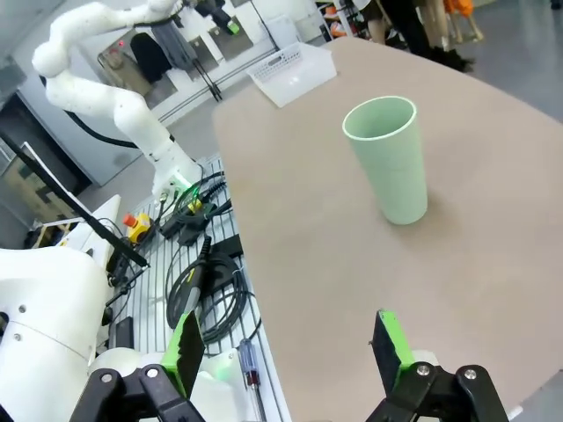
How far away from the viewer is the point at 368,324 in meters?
0.36

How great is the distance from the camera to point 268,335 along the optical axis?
1.350ft

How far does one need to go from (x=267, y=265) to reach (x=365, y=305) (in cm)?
17.5

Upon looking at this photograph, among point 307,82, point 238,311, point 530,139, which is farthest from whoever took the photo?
point 307,82

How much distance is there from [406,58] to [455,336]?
728 mm

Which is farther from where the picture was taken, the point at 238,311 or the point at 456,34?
the point at 456,34

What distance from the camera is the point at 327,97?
770 millimetres

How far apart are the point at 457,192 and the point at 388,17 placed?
2017 millimetres

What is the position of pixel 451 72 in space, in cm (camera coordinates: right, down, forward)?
(39.2, -34.7, 60.7)

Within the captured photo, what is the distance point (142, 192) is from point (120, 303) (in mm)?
2596

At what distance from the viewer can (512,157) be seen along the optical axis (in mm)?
398

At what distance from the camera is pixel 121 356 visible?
1.199ft

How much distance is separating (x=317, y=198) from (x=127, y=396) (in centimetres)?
48.0

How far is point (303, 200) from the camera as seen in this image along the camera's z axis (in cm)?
55.3

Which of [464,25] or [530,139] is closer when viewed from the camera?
[530,139]

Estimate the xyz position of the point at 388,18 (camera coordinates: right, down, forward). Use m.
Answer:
(0.739, -1.422, 1.808)

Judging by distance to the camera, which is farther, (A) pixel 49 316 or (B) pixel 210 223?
(B) pixel 210 223

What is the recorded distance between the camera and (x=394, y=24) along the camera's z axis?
5.988ft

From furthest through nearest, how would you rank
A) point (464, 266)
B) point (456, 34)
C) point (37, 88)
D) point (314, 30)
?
point (314, 30), point (37, 88), point (456, 34), point (464, 266)

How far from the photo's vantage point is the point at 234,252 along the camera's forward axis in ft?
2.47

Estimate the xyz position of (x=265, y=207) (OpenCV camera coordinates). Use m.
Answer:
(-0.030, -0.030, 0.590)

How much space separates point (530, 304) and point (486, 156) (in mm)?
254

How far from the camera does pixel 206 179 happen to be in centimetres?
102.4
